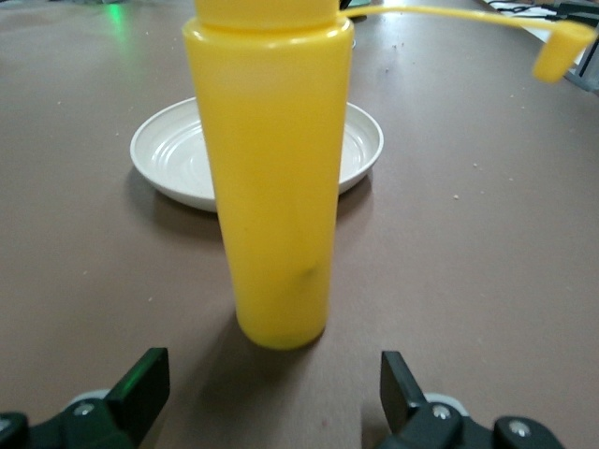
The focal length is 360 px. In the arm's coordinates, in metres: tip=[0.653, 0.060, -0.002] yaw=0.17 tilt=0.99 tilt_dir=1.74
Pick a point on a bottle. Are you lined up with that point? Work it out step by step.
Bottle: at (269, 61)
Going straight down, the gripper lands at: (278, 357)
Gap right in the picture ≈ 0.003 m
Gap up in the picture ≈ 0.001 m
Picture right, in the arm's axes = (cos(yaw), sin(yaw)) = (cos(0.17), sin(0.17)) = (0.986, 0.169)
Picture up, in the arm's axes = (-sin(yaw), cos(yaw)) = (-0.169, 0.986)
Move = gap right × picture right + gap up × picture up = 0.003 × (0.986, 0.169) + 0.001 × (-0.169, 0.986) = (0.003, 0.001) m
Goal = tip + move = (0.653, 0.060) + (0.003, 0.001) = (0.656, 0.061) m
Distance to move = √(0.003² + 0.001²) = 0.003 m
Lined up (within 0.02 m)? 0.003 < 0.02, so yes
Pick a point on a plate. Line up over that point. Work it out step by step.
Plate: at (169, 156)
Going straight down, the gripper lands at: (278, 357)
Gap right in the picture ≈ -0.093 m
Gap up in the picture ≈ 0.172 m
Picture right, in the arm's axes = (cos(yaw), sin(yaw)) = (cos(0.17), sin(0.17)) = (0.986, 0.169)
Picture up, in the arm's axes = (-sin(yaw), cos(yaw)) = (-0.169, 0.986)
Move = gap right × picture right + gap up × picture up = -0.093 × (0.986, 0.169) + 0.172 × (-0.169, 0.986) = (-0.121, 0.154) m
Goal = tip + move = (0.653, 0.060) + (-0.121, 0.154) = (0.532, 0.214) m
Distance to move = √((-0.121)² + 0.154²) = 0.196 m
Lined up to begin with (within 0.02 m)? 0.196 ≥ 0.02, so no
